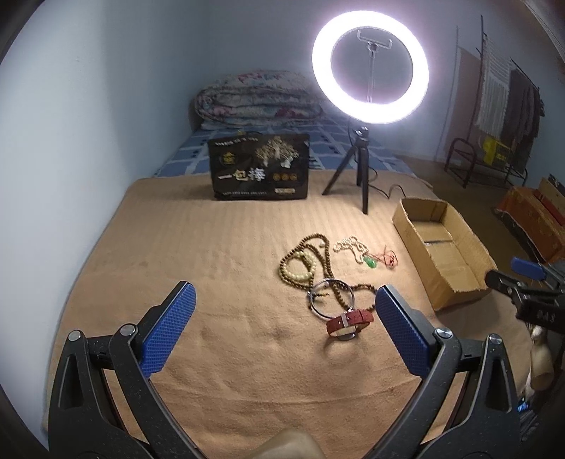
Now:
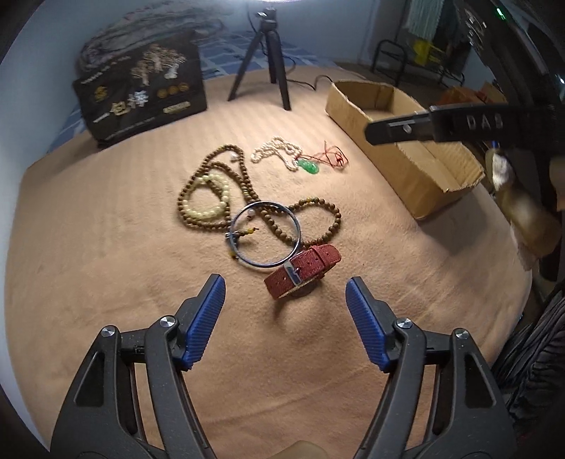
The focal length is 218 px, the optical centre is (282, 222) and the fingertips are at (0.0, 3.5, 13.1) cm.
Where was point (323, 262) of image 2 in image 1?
[363, 318]
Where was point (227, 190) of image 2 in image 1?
[314, 265]
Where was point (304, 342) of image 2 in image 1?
[336, 367]
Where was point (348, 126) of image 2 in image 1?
[404, 236]
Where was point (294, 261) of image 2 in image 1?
[347, 314]
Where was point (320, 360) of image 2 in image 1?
[342, 381]
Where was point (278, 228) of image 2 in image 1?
[340, 297]
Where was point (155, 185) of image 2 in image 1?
[263, 246]
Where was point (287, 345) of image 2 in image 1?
[326, 365]
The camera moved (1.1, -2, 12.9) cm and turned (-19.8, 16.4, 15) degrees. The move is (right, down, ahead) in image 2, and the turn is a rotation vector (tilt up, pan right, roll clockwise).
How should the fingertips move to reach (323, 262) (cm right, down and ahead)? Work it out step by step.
In image 1: (363, 318)
Lens distortion: too large to triangulate
Depth by eye ~ 15.0 cm
Right of the camera = (x - centre x) * depth / focal length = (323 - 282) * 15.0 / 218 = 2.8 cm
Down from the camera = (y - centre y) * depth / focal length = (262 - 222) * 15.0 / 218 = 2.8 cm
From the fingertips = (right, down, depth) - fingertips = (2.8, 2.8, 15.0) - (0.0, 3.5, 13.1) = (2.8, -0.7, 1.9) cm
Is that point where the fingertips would close? no
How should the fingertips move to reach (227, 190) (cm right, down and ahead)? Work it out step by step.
In image 1: (314, 265)
Lens distortion: too large to triangulate
Depth by eye ~ 23.4 cm
Right of the camera ~ -6.1 cm
Down from the camera ~ -3.6 cm
From the fingertips = (right, down, depth) - fingertips = (-6.1, -3.6, 23.4) - (0.0, 3.5, 13.1) = (-6.1, -7.1, 10.3) cm
Is that point where the fingertips would close? no
